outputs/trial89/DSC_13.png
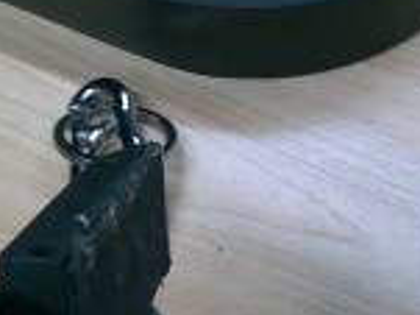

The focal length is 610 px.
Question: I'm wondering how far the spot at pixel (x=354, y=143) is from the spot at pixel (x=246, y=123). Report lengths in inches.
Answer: 1.2 inches

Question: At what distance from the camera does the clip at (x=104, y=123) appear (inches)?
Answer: 6.5 inches

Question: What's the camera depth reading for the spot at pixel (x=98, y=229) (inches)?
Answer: 3.0 inches

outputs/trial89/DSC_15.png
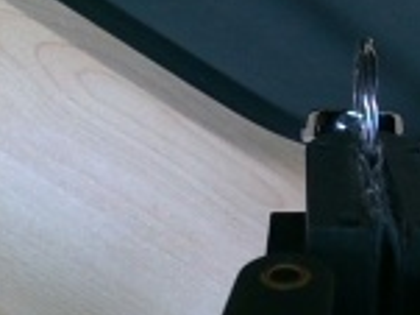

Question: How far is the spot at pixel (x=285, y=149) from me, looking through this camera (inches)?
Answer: 10.1 inches

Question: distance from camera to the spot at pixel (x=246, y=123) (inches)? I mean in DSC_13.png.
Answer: 6.5 inches

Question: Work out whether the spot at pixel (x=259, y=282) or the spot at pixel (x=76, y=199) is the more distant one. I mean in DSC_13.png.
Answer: the spot at pixel (x=259, y=282)

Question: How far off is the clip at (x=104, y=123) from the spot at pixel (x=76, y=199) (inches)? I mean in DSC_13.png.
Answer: 3.3 inches

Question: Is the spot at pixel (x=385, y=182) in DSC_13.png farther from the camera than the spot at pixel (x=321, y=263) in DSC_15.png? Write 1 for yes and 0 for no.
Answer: 1

